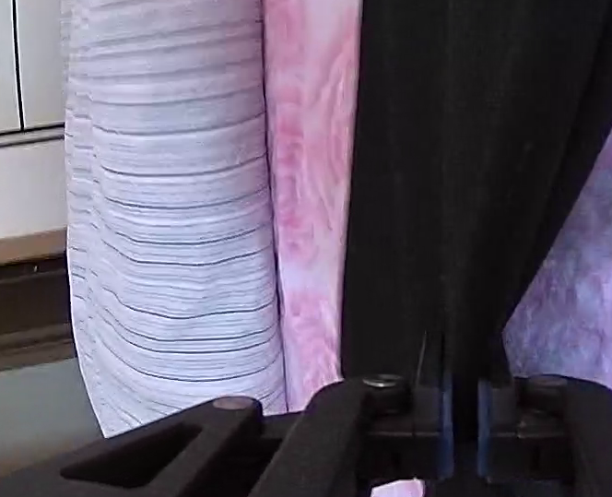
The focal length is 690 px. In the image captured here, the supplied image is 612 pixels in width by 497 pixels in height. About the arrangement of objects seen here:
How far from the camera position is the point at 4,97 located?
1695 millimetres

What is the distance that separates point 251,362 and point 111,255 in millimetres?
125

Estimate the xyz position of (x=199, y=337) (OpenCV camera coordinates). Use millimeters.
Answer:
(-76, 62, 480)

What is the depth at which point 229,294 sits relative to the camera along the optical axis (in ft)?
1.547

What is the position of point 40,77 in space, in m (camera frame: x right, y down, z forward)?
(-0.730, -0.429, 1.718)

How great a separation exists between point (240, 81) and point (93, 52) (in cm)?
11.3

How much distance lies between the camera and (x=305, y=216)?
421mm

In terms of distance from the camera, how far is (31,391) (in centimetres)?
265.3

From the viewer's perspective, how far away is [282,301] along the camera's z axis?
496 mm

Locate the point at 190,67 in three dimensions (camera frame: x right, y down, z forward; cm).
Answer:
(-7.6, -11.1, 42.4)

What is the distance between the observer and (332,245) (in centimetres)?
39.1

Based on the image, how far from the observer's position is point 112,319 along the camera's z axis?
0.507m

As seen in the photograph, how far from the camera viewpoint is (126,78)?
437 millimetres

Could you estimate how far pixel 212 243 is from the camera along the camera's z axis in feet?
1.497
